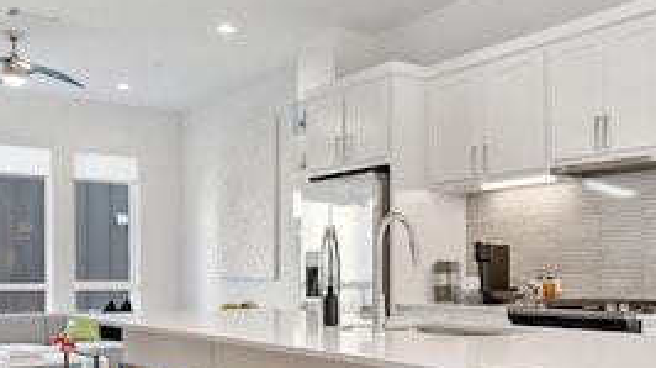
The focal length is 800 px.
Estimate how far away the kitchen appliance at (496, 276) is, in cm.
513.3
